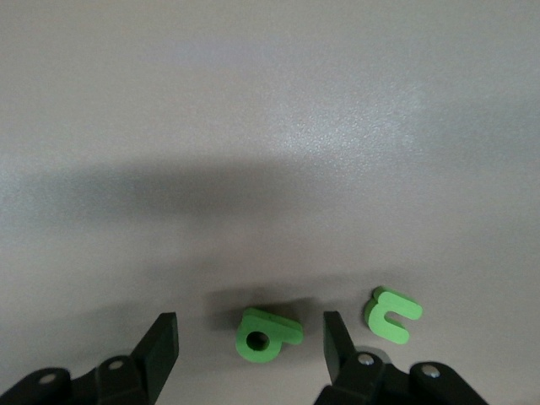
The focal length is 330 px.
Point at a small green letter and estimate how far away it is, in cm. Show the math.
Pixel: (263, 331)
Opposite edges: (261, 362), (276, 316)
Apparent size = √((276 − 261)² + (362 − 316)²) = 48 px
Physical size ≈ 2.4 cm
Depth = focal length × physical size / apparent size = 330 × 2.4 / 48 = 16.5 cm
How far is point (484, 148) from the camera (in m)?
0.16
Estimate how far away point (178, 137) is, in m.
0.16
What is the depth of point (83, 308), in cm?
16.9
